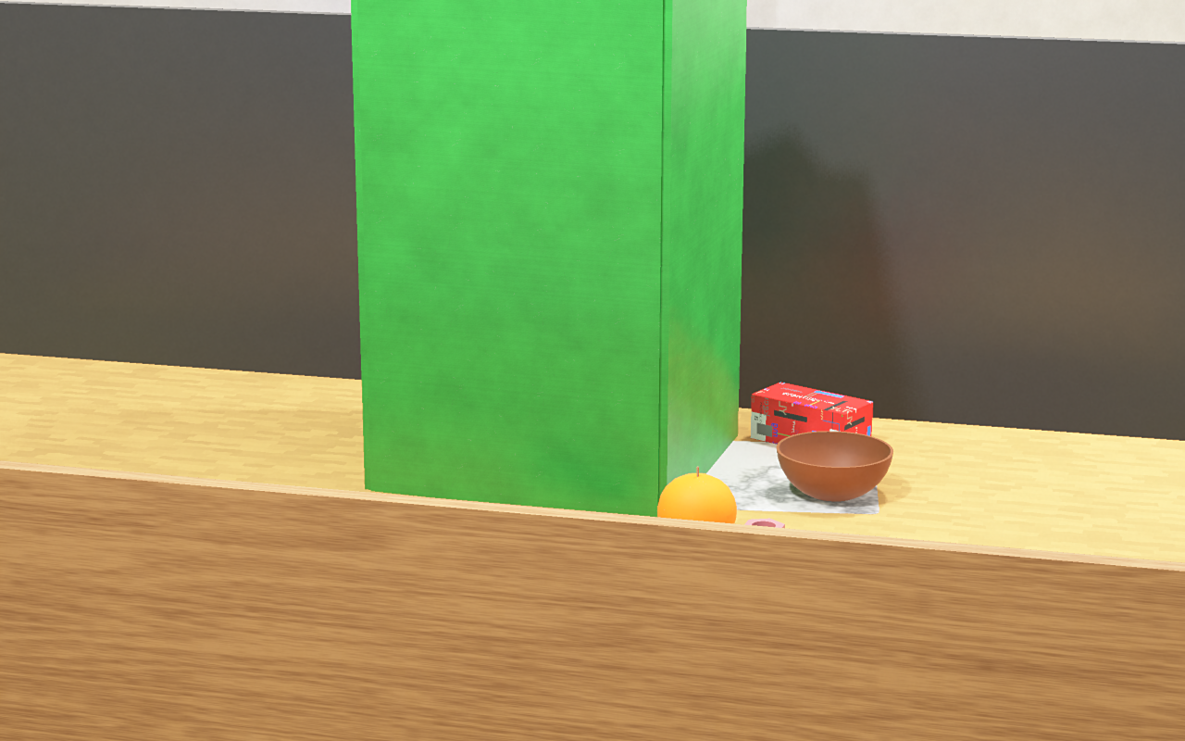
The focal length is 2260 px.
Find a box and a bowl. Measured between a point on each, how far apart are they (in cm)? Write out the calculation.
Box: pixel (805, 412), depth ≈ 258.4 cm
Bowl: pixel (834, 463), depth ≈ 249.8 cm
Difference across the image ≈ 6.0 cm
Depth difference = 258.4 - 249.8 = 8.6 cm
Distance = √(difference across the image² + depth difference²) = √(6.0² + 8.6²) = 10.5 cm
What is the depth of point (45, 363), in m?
2.940
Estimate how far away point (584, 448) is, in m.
2.371
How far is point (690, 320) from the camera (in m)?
2.391
